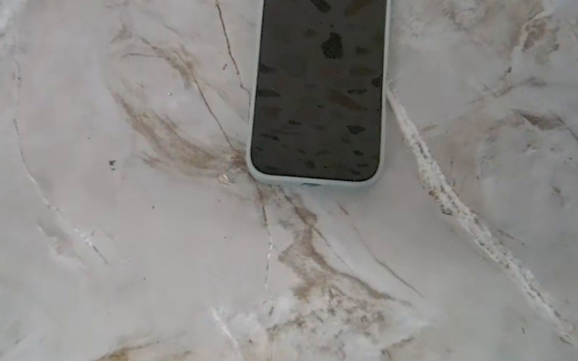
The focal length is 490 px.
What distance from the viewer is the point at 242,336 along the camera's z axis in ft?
0.80

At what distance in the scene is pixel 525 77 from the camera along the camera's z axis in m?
0.29

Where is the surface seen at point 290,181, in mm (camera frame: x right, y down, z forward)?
(-1, 2, 265)

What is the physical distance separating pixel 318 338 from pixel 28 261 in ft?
0.53

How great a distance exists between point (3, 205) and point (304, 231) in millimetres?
170

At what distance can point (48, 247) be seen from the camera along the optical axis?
25.6cm

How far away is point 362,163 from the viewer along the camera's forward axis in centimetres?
26.6

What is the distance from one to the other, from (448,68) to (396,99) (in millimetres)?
35

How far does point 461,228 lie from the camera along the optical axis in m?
0.27

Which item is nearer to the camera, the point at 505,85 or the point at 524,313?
the point at 524,313

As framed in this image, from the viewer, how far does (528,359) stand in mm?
247

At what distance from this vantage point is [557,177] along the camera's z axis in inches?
10.91

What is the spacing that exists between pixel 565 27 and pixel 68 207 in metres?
0.30

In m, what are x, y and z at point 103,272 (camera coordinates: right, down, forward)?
(-0.101, 0.047, 0.253)

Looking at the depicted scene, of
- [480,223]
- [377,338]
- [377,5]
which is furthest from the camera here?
[377,5]

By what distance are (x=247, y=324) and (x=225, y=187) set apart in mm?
71

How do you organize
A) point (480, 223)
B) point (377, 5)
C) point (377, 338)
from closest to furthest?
1. point (377, 338)
2. point (480, 223)
3. point (377, 5)

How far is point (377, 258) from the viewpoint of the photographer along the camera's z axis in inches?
10.26

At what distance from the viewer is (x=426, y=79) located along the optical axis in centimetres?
29.4

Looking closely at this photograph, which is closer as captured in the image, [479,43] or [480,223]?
[480,223]

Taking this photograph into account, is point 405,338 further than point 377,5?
No

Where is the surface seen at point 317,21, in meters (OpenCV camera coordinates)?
(0.015, -0.083, 0.289)

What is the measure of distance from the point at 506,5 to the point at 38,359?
0.32 metres
